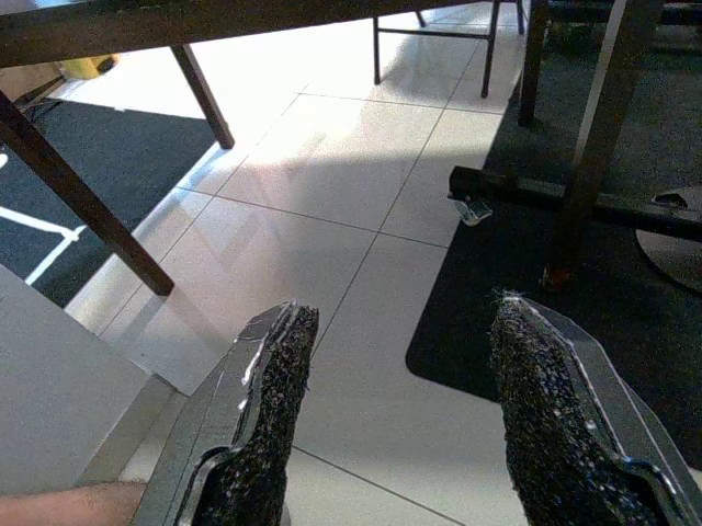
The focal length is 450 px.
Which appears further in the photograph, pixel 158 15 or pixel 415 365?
pixel 415 365

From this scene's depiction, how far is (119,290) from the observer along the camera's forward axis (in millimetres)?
1105

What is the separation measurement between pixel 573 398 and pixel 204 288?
107.7 centimetres

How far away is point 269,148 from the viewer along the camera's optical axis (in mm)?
1337

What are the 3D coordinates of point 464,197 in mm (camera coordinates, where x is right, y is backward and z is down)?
(230, -970, -146)

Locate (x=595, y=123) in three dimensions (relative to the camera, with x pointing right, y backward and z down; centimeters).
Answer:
(31.8, -59.5, -19.2)

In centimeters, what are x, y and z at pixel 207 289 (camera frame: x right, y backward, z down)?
(-36.7, -106.4, 6.1)

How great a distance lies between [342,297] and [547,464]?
918 millimetres

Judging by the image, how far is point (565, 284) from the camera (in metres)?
0.886

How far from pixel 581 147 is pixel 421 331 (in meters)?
0.452

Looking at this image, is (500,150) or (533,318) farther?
(500,150)

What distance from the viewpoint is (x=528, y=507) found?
0.084 metres

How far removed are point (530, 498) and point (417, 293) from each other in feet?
2.907

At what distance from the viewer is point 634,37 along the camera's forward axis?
1.663ft

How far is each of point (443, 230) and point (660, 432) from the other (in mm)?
997

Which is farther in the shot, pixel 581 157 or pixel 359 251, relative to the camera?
pixel 359 251

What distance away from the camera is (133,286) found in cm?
110.8

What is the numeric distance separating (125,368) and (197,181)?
65.8 cm

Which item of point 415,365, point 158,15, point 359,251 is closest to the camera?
point 158,15

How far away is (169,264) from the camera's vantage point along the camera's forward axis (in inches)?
44.45

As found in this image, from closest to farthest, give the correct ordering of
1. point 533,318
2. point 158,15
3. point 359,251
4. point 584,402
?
point 584,402 < point 533,318 < point 158,15 < point 359,251

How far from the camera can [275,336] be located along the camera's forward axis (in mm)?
88

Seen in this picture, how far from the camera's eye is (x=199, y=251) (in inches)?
44.90
